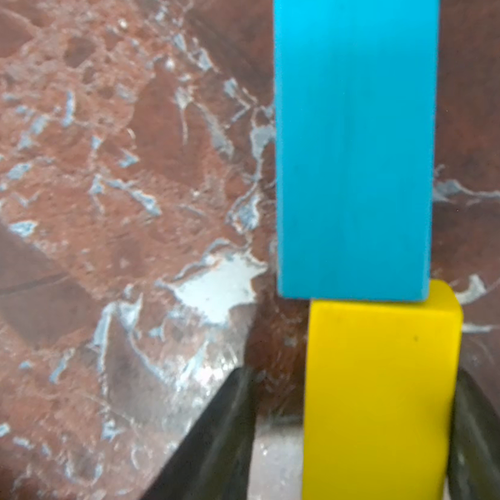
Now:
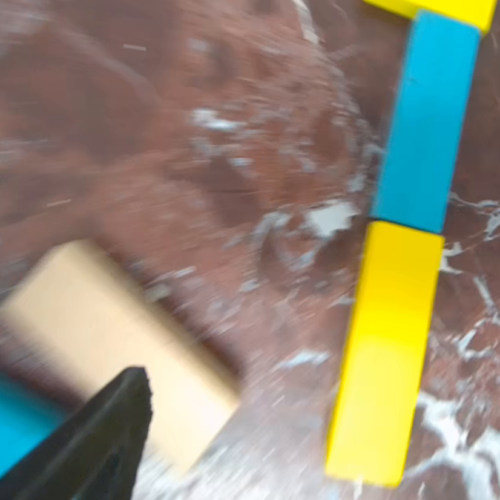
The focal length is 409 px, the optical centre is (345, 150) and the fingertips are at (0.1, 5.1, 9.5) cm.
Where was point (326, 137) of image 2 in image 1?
[168, 136]
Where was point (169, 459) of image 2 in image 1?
out of view
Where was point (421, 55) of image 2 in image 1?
out of view
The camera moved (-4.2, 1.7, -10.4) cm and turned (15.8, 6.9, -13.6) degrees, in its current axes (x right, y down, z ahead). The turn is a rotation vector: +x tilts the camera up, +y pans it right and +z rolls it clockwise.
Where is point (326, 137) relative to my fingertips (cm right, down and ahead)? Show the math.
Same point in image 1: (168, 136)
Lens distortion: small
Corrected for the turn = (168, 136) rotated by (-15.8, -6.9, 13.6) degrees = (98, 201)
Disparity in x = 98 - 326 = -228 px
Pixels from centre = 98 - 345 = -247 px
Depth = (focal length * move right - pixels from centre * move ahead) / disparity = (409 * (-4.2) - (-247) * (-10.4)) / (-228) = (-1717.8 - 2568.8) / (-228) = -4286.6 / (-228) = 18.8 cm
Right of the camera = (x - centre x) * depth / focal length = (326 - 345) * 18.8 / 409 = -0.9 cm
Down from the camera = (y - centre y) * depth / focal length = (137 - 150) * 18.8 / 409 = -0.6 cm
Offset = (right, down, depth) - fingertips = (-0.9, -0.6, 18.8) - (0.1, 5.1, 9.5) = (-1.0, -5.7, 9.3) cm
If I closed now, would that point be between the fingertips? no
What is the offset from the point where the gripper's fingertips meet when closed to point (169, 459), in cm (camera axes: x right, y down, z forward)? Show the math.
Same point in image 1: out of view, so can't triangulate
Depth by eye: about 15.4 cm
Right of the camera: about -6.6 cm
Down from the camera: about 10.9 cm
Offset = (right, down, depth) - fingertips = (-6.6, 10.9, 15.4) - (0.1, 5.1, 9.5) = (-6.7, 5.8, 5.9) cm
If I closed now, would that point be between the fingertips? no
